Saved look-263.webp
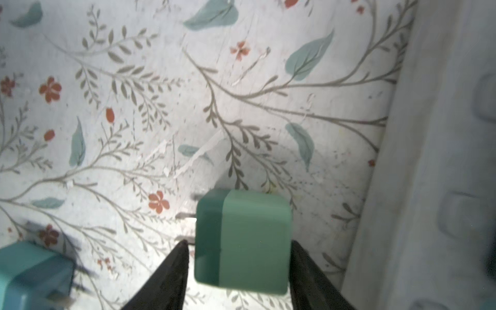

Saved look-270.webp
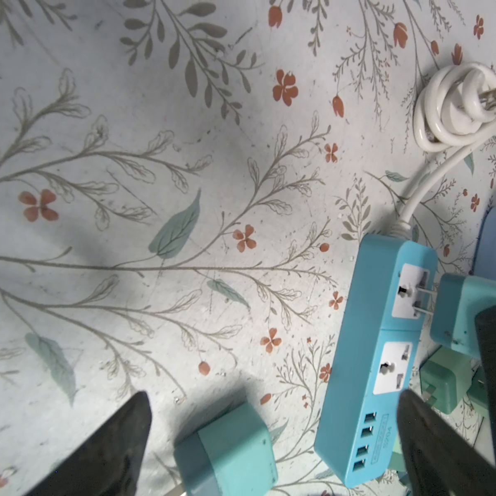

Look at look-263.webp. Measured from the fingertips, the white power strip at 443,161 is 96 millimetres away.
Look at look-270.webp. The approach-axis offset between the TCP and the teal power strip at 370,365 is 69 millimetres.
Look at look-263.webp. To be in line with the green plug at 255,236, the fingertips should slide 8 millimetres to the right.
